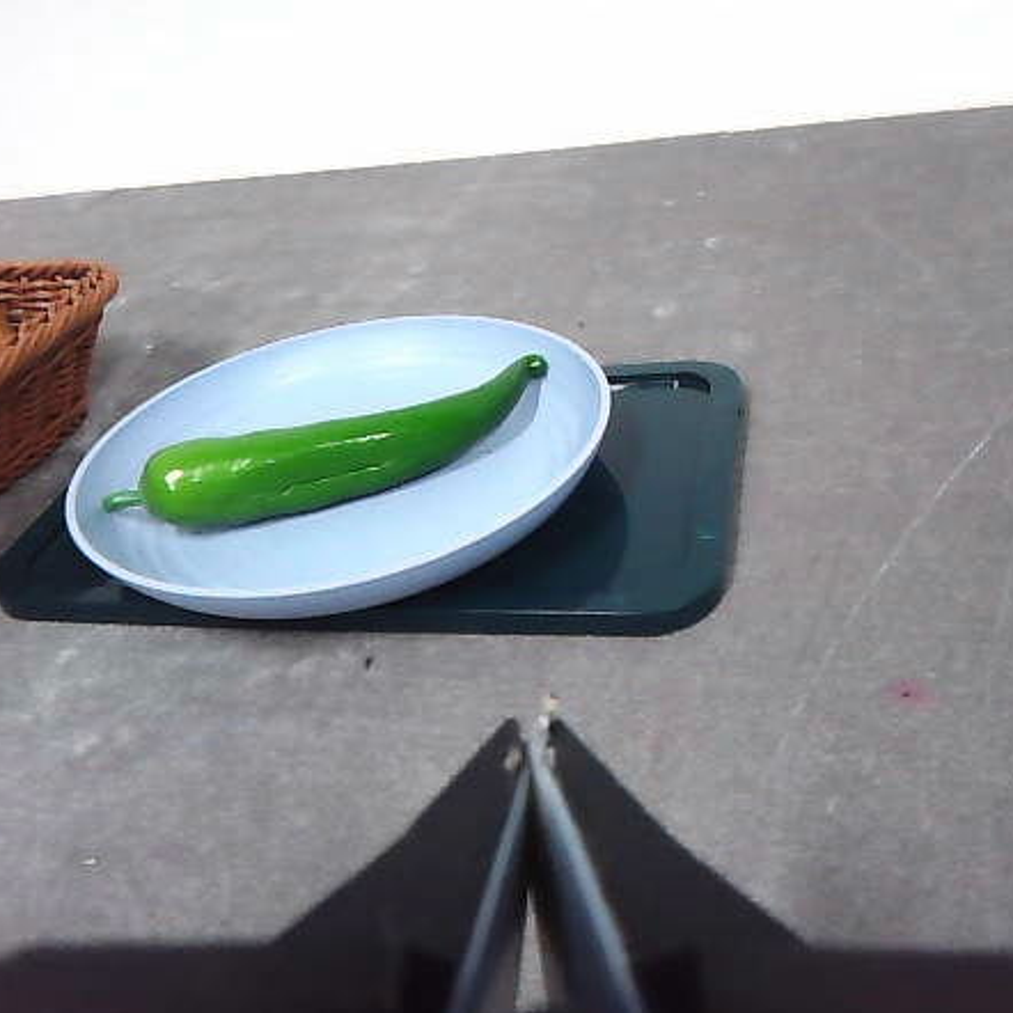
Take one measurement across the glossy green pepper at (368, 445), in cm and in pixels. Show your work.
True size ~ 15.3 cm
Edges: (112, 510), (512, 410)
Apparent size = sqrt((512 - 112)**2 + (510 - 410)**2) = 412 px
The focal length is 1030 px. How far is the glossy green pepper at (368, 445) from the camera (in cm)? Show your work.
Distance = focal length * true size / apparent size = 1030 * 15.3 / 412 = 38.2 cm
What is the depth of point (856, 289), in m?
0.476
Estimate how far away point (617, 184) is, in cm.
64.5
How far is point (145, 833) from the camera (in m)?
0.283
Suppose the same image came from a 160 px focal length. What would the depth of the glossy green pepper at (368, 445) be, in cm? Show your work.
Distance = focal length * true size / apparent size = 160 * 15.3 / 412 = 5.9 cm
